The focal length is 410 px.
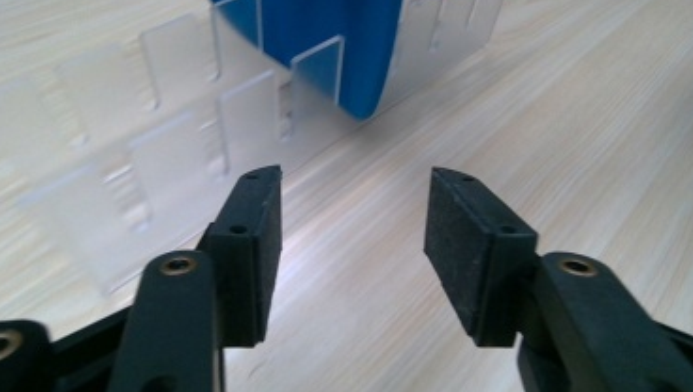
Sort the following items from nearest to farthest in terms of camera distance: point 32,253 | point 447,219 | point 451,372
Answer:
point 447,219 < point 451,372 < point 32,253

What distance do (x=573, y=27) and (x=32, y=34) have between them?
1.378 ft

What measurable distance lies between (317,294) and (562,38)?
280 millimetres

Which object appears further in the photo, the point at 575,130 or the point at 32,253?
the point at 575,130

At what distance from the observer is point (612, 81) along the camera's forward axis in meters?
0.287

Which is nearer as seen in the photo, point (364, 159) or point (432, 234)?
point (432, 234)

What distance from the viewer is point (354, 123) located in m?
0.242

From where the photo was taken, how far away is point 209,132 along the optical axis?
0.161 m

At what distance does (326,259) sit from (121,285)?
3.68 inches

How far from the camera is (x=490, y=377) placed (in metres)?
0.160

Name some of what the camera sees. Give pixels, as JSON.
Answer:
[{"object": "clear plastic slotted rack", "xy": [174, 146]}]

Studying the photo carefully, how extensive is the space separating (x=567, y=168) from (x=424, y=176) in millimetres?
82

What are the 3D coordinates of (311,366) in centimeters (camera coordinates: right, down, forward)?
(-1.4, 6.8, 16.0)

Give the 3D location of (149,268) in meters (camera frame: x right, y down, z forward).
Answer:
(-0.036, 0.013, 0.072)

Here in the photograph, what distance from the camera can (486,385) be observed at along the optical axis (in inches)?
6.23

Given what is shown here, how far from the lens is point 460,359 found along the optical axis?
16.4cm

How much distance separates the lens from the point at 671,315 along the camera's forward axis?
0.181 metres

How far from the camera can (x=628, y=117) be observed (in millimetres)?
264
